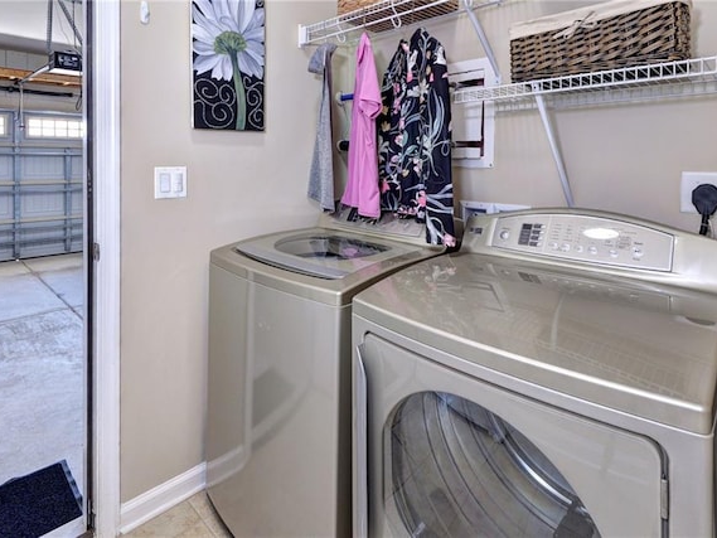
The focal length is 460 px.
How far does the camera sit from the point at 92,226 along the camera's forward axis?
5.06ft

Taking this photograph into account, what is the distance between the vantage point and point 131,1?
59.7 inches

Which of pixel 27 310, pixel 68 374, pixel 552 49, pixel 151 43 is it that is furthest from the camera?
pixel 27 310

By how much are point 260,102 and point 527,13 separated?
1046 millimetres

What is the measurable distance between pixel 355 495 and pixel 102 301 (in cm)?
106

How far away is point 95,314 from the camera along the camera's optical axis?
61.6 inches

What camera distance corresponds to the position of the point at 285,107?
6.57 ft

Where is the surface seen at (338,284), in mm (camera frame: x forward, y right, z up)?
(1197, -52, -39)

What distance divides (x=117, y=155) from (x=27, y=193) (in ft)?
18.2

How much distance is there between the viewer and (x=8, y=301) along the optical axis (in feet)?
14.6

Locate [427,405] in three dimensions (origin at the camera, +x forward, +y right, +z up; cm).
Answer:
(101, 15, -30)

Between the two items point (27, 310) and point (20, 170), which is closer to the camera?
point (27, 310)

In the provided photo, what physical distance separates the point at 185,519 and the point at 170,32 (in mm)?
1783

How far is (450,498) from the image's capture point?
1.02 metres

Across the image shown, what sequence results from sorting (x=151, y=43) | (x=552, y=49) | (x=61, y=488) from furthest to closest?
(x=61, y=488) → (x=151, y=43) → (x=552, y=49)

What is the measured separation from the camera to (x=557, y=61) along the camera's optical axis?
4.17 ft

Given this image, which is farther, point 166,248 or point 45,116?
point 45,116

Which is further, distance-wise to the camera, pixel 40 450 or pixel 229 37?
pixel 40 450

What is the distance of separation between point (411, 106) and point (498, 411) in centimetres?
121

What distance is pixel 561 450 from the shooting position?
2.44 ft

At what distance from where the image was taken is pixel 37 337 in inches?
139

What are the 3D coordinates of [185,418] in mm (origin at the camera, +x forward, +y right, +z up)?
(1812, -679, -589)

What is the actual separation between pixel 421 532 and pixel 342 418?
312 millimetres
